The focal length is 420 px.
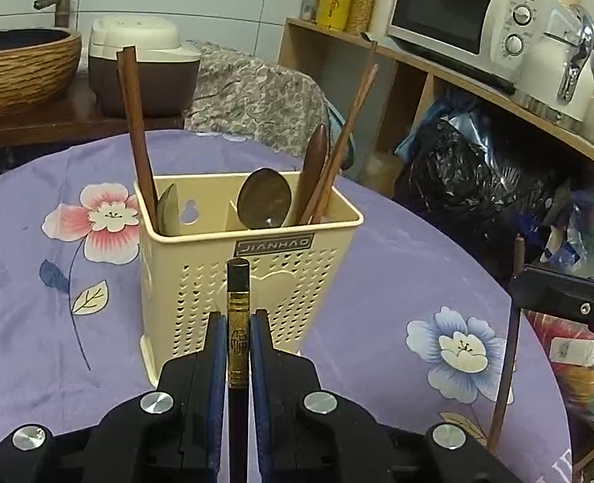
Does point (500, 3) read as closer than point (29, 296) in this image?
No

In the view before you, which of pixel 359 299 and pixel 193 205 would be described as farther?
pixel 359 299

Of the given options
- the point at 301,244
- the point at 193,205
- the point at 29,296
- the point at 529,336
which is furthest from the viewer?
the point at 529,336

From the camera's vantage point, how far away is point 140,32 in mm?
642

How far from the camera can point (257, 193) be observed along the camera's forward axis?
0.242m

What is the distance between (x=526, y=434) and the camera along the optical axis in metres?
0.332

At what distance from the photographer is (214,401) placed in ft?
0.272

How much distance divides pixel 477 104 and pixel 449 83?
0.267ft

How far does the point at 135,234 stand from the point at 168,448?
1.342ft

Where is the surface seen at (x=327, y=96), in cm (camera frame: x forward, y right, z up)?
(146.1, 12.1, 53.1)

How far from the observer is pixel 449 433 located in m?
0.071

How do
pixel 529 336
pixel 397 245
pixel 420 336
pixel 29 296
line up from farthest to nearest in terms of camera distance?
pixel 397 245 → pixel 529 336 → pixel 420 336 → pixel 29 296

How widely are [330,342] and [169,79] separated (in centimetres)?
58.9

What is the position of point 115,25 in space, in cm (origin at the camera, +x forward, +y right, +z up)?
(63.5, -32.5, 39.8)

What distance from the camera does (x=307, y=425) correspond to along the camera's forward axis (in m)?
0.077

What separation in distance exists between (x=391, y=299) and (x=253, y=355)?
377 mm

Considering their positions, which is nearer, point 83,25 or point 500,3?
point 500,3

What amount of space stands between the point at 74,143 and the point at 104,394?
23.76 inches

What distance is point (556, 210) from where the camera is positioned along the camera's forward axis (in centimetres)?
72.6

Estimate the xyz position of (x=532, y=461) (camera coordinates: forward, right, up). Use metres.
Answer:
(0.307, 0.232, -0.208)

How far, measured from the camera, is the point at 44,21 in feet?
2.829

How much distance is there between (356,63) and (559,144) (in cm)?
77.9

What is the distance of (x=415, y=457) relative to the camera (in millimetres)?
73
